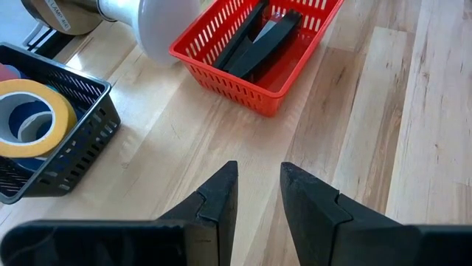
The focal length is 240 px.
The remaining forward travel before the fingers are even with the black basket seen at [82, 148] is 9.5 cm.
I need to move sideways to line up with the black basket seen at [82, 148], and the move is 14.8 cm to the left.
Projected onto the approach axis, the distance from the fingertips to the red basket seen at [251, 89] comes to 10.8 cm.
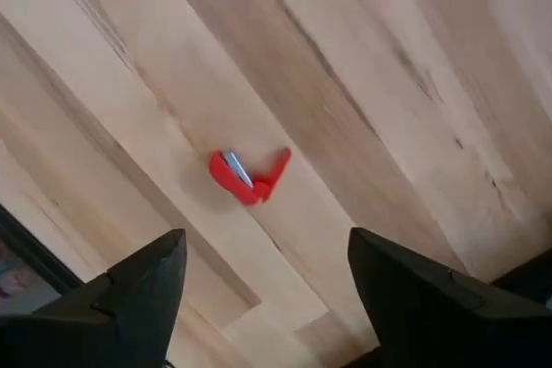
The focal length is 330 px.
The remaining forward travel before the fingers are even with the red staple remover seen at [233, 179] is 9.3 cm.
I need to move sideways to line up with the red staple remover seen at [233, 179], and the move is 1.5 cm to the left.
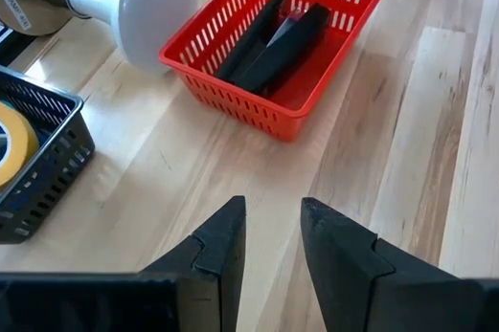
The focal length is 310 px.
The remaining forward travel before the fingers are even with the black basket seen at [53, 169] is 10.0 cm.
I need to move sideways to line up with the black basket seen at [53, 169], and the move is 14.3 cm to the left.
